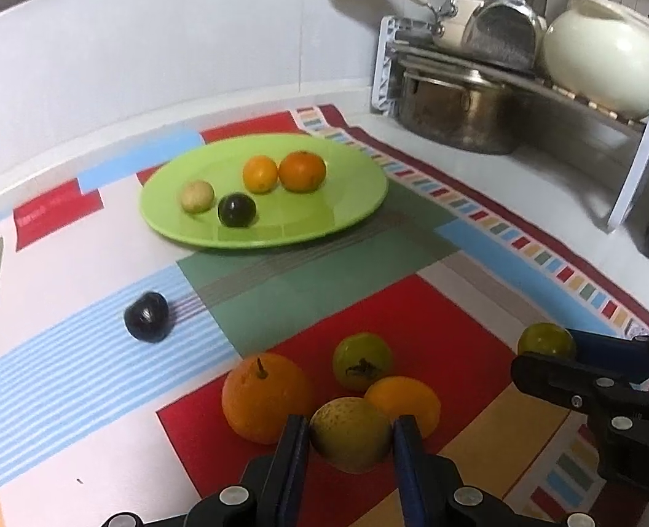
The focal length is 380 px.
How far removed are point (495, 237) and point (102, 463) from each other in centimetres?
32.7

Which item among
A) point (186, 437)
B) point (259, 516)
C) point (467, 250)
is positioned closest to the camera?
point (259, 516)

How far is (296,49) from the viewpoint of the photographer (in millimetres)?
465

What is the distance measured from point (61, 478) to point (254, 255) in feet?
0.631

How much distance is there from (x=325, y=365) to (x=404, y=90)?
444mm

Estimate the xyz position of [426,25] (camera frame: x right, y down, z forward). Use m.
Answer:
(0.153, -0.395, 0.510)

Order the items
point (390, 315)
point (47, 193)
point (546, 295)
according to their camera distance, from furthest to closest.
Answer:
point (47, 193), point (546, 295), point (390, 315)

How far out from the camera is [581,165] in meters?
0.502

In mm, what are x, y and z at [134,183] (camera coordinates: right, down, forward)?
(-206, -94, 370)

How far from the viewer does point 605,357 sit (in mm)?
133

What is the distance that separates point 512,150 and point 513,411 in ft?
1.439

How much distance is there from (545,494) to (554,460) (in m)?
0.021

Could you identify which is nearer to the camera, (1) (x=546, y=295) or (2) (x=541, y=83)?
(1) (x=546, y=295)

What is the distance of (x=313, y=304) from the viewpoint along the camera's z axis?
23.1cm

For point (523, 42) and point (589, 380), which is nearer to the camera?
point (589, 380)

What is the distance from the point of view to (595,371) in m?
0.110

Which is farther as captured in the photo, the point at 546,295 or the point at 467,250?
the point at 467,250

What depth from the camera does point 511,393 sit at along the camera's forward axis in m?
0.181

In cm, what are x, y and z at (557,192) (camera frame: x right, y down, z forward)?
(29.1, -10.3, 41.1)

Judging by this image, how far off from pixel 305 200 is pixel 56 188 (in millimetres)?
289

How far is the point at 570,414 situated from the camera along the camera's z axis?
0.168m

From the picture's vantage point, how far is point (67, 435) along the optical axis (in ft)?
0.497

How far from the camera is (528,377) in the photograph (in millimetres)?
139
